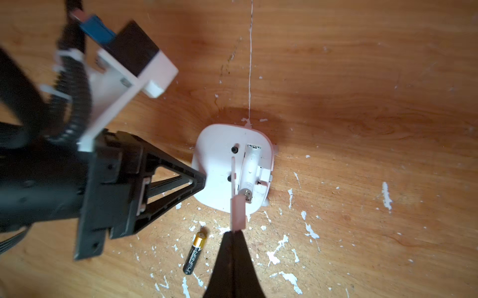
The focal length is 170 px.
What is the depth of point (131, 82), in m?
0.128
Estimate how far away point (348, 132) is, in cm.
20.1
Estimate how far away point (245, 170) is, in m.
0.182
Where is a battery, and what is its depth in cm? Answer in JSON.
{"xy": [194, 251], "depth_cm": 21.6}
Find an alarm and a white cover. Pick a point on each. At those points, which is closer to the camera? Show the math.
Alarm: pixel (220, 165), depth ≈ 18.8 cm
White cover: pixel (237, 214), depth ≈ 9.1 cm
Comparison: 9.1 < 18.8
Closer to the camera: white cover
